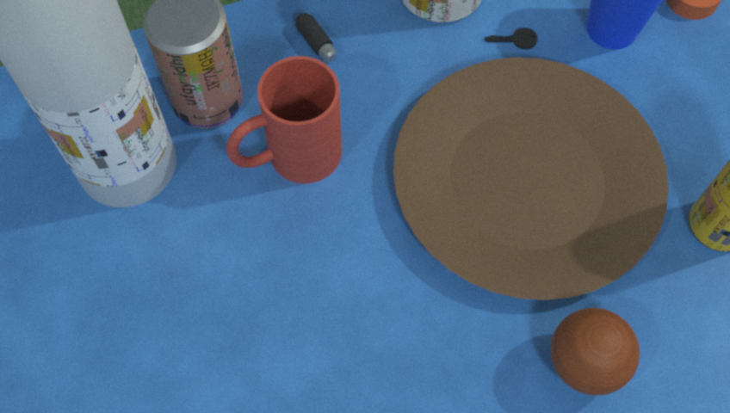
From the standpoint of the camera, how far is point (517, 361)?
0.696m

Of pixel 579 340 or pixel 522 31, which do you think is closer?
pixel 579 340

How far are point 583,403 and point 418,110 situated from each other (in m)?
0.288

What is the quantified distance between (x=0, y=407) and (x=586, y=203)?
51.1 centimetres

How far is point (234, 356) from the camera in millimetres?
697

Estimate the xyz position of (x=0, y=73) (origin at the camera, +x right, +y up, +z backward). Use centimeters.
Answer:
(-34.4, 12.5, -81.5)

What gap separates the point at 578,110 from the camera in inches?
31.01

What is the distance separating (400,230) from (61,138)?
0.285 m

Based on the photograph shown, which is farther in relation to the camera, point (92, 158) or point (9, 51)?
point (92, 158)

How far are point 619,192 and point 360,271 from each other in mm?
237

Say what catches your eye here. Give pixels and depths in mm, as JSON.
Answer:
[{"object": "can", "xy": [194, 59], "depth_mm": 691}, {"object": "ball", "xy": [595, 351], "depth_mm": 633}]

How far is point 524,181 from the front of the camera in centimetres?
76.2

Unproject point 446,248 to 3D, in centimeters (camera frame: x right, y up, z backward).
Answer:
(6.8, -3.5, -72.1)

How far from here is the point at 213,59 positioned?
703 millimetres

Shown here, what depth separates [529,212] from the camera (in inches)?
29.49

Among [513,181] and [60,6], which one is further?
[513,181]

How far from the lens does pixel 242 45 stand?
0.830 meters

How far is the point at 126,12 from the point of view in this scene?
4.308 feet
